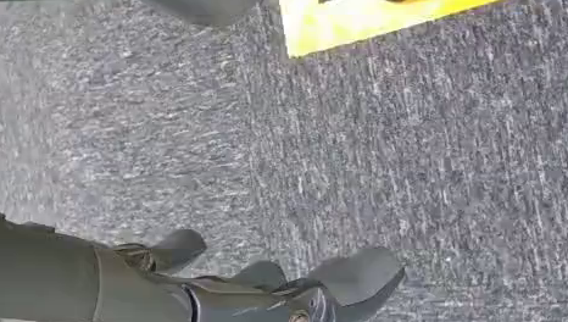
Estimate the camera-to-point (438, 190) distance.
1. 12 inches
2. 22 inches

2

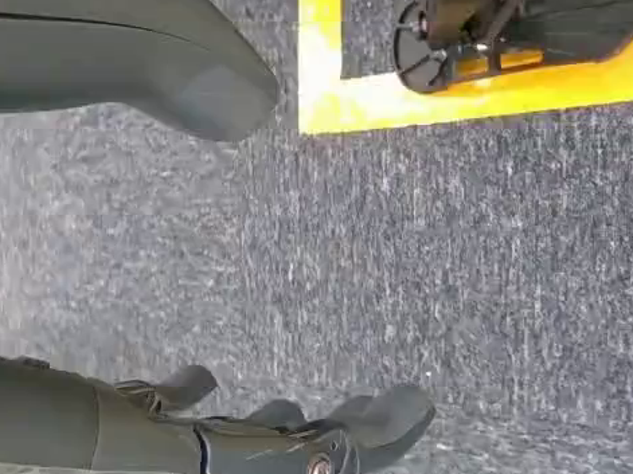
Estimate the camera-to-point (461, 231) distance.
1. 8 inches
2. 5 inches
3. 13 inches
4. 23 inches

4

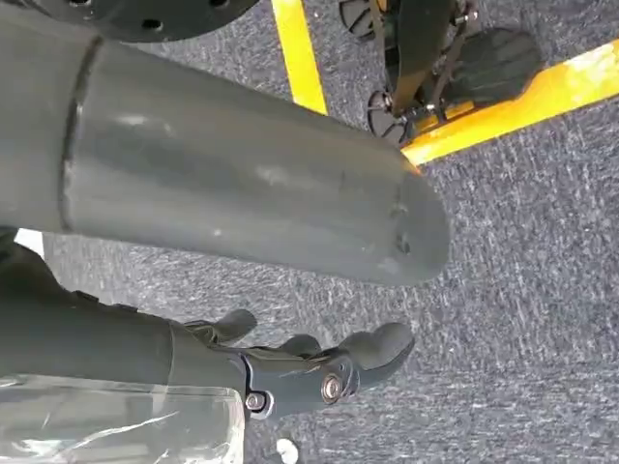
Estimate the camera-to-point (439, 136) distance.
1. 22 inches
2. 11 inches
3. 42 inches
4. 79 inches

1

